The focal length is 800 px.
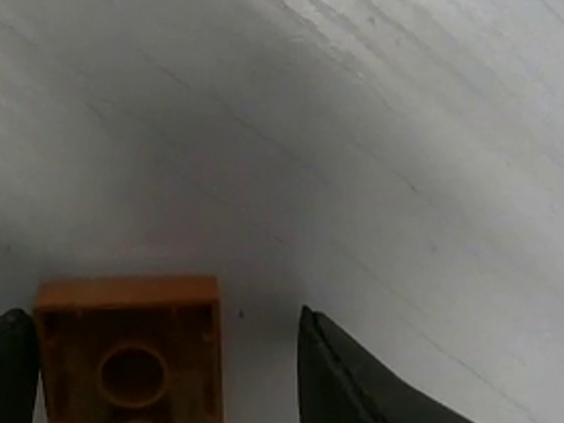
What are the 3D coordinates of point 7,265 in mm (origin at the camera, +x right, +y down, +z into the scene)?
(-50, 10, 141)

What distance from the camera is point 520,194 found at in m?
0.149

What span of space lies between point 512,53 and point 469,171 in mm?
21

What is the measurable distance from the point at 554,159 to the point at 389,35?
38mm

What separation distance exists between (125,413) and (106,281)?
0.024 meters

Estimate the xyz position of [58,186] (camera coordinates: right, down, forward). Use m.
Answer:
(-0.040, -0.004, 0.138)

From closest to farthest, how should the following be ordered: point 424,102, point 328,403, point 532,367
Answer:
point 328,403, point 424,102, point 532,367

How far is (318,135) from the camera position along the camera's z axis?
14.1 centimetres

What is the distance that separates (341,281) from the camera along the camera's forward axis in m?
0.151

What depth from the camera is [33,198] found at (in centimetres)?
13.8

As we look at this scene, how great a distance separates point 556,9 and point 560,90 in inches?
0.55

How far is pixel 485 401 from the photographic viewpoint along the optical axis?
16.4 cm

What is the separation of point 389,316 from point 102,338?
0.180ft

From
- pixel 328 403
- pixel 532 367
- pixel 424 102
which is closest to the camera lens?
pixel 328 403

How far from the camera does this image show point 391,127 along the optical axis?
142 millimetres

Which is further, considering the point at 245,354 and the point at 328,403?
the point at 245,354

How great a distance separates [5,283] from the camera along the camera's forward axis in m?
0.143

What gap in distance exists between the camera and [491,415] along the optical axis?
0.165m

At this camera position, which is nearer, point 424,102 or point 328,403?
point 328,403

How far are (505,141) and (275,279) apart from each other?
4.8cm

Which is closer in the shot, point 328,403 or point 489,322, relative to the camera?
point 328,403

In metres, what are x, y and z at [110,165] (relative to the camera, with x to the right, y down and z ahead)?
(-0.030, -0.008, 0.138)

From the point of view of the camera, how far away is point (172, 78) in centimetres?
13.4
